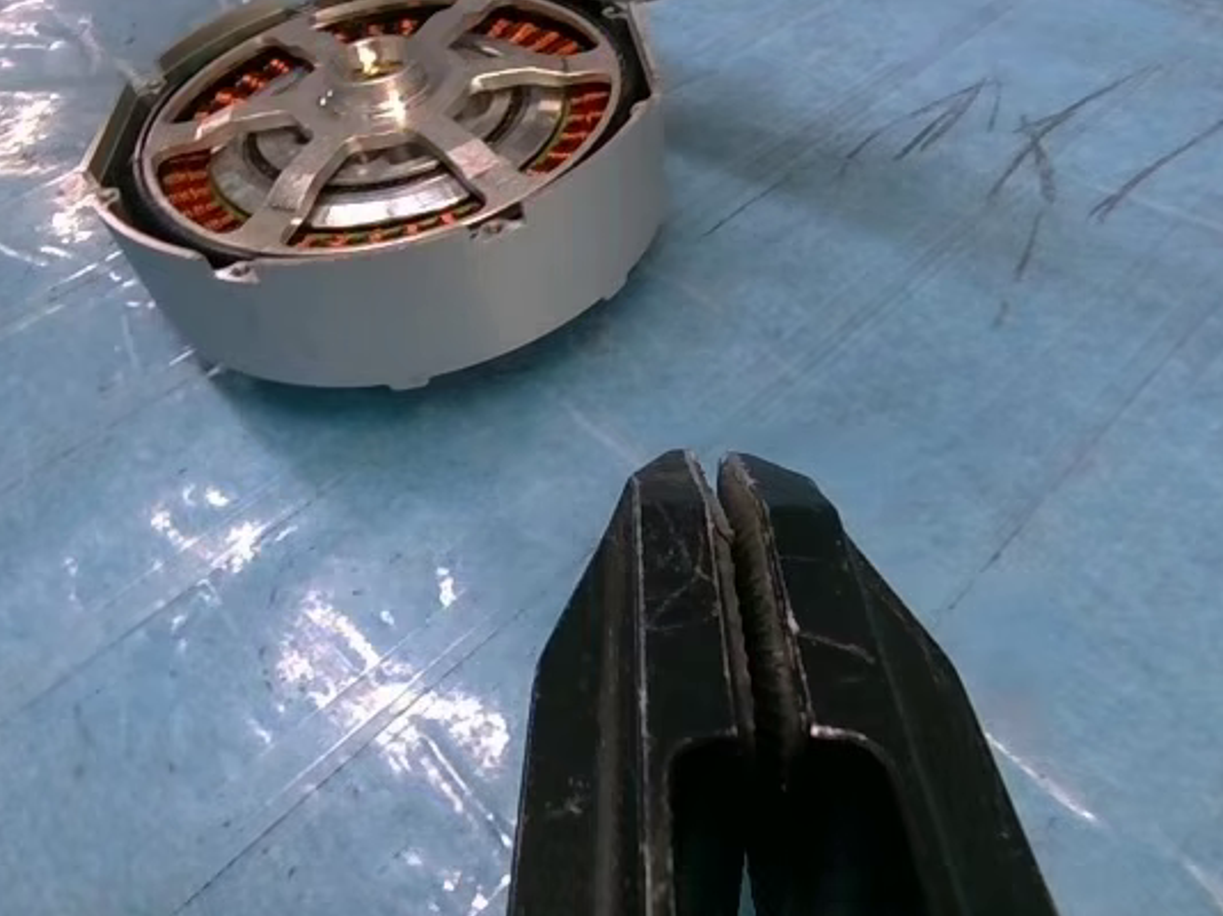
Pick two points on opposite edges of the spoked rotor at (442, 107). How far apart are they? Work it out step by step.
Real size ≈ 8.1 cm
Endpoints: (135, 165), (621, 74)
Apparent size = √((621 - 135)² + (165 - 74)²) = 494 px
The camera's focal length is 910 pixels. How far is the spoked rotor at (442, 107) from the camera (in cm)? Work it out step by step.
Distance from the camera = focal length · real size / apparent size = 910 · 8.1 / 494 = 14.9 cm
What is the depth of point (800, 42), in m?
0.213
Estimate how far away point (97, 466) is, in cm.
14.7
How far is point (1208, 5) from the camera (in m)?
0.208
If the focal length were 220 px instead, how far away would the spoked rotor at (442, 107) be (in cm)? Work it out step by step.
Distance from the camera = focal length · real size / apparent size = 220 · 8.1 / 494 = 3.6 cm
